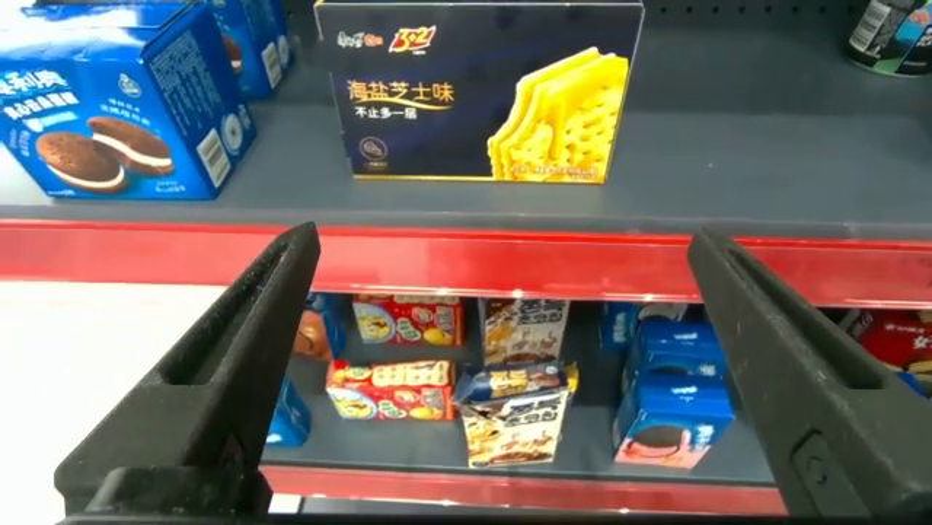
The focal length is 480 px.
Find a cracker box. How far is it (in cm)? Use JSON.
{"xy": [481, 86], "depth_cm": 25.9}
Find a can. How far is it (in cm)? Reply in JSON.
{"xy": [889, 48], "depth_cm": 37.5}
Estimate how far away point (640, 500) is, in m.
0.560
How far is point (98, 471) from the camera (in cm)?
6.4
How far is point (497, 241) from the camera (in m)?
0.275
